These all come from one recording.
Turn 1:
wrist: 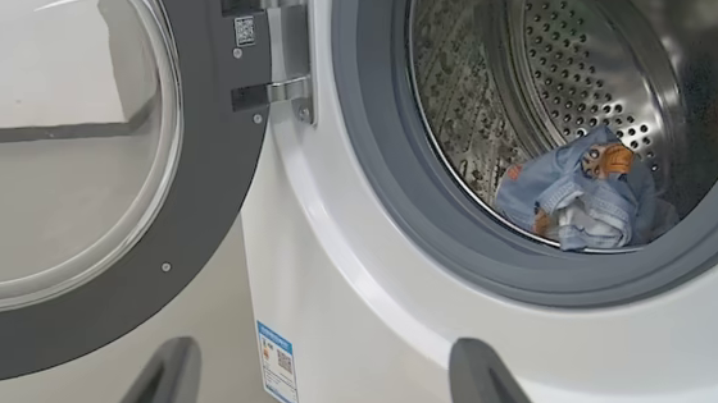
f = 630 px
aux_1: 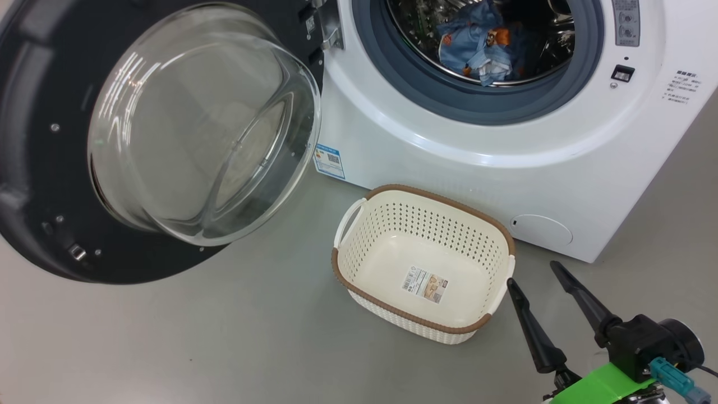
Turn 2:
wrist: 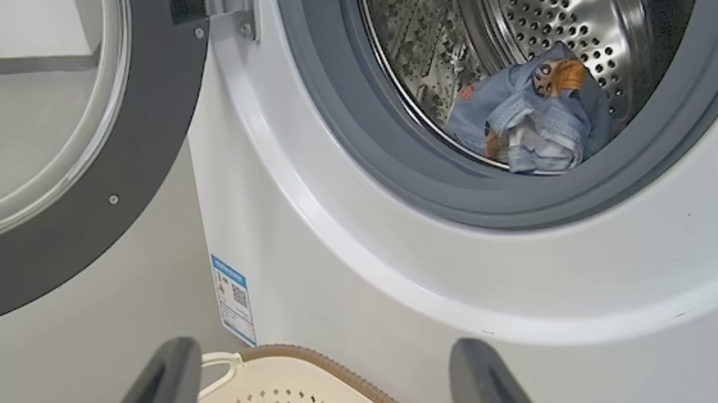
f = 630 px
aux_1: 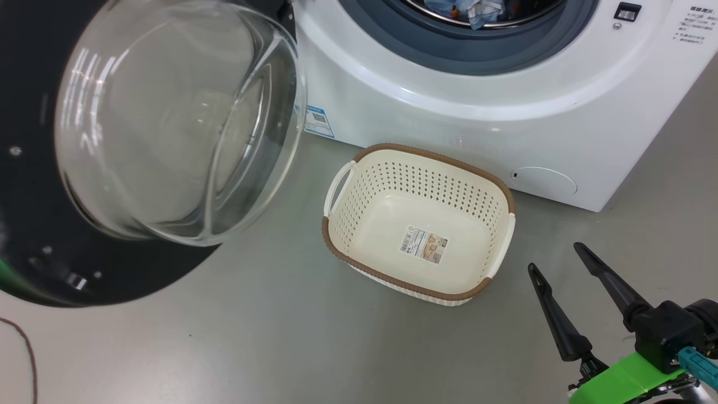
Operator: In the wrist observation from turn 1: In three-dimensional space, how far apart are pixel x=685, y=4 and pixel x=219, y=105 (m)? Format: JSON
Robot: {"result_m": 0.449}
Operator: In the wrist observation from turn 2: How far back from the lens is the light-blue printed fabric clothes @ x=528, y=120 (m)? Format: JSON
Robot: {"result_m": 0.483}
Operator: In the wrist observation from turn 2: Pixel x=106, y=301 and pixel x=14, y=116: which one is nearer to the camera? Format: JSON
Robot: {"result": "pixel x=14, y=116"}
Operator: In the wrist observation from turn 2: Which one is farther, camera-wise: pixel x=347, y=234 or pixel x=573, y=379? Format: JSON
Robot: {"result": "pixel x=347, y=234"}
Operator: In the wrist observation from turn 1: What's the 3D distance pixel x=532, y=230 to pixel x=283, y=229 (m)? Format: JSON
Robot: {"result_m": 0.229}
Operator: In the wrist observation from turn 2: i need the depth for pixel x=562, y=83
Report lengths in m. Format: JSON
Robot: {"result_m": 0.477}
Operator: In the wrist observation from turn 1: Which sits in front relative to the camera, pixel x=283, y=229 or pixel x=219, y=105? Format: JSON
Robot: {"result": "pixel x=219, y=105"}
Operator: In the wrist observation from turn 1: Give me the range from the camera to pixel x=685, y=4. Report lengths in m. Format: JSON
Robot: {"result_m": 0.626}
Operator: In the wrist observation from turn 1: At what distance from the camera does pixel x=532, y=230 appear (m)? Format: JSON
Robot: {"result_m": 0.528}
